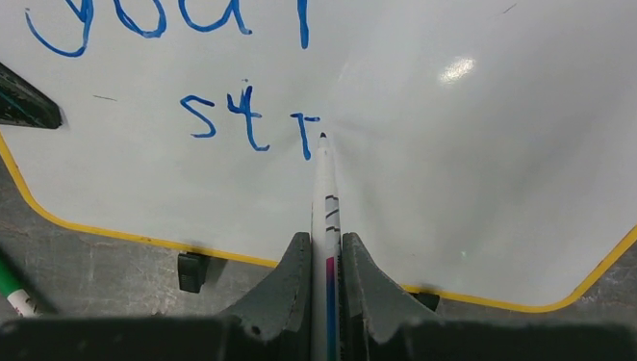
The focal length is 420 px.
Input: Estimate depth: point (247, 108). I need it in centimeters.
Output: 19.5
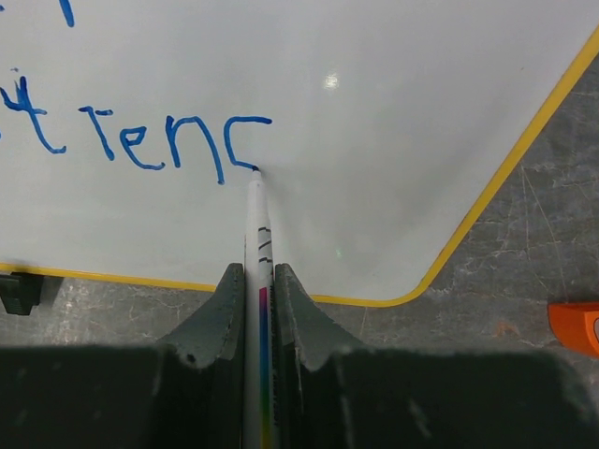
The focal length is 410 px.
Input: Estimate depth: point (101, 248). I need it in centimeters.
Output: 21.4
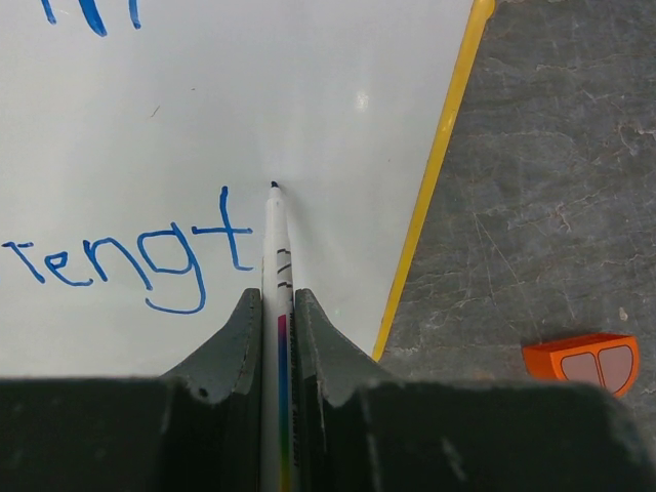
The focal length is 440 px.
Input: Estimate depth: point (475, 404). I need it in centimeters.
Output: 3.4
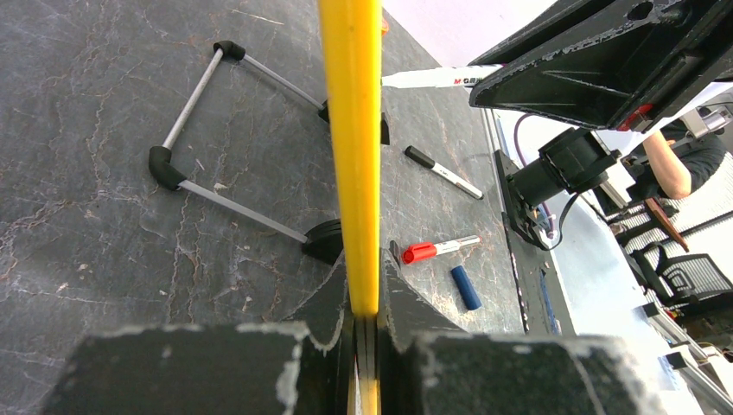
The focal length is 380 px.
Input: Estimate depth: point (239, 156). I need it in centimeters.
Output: 25.0
